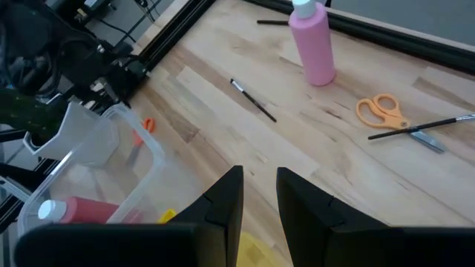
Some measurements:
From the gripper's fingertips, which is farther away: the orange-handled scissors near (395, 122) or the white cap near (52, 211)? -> the white cap
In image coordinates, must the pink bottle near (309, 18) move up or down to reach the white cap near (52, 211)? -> down
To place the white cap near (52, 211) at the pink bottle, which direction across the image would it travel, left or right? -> right
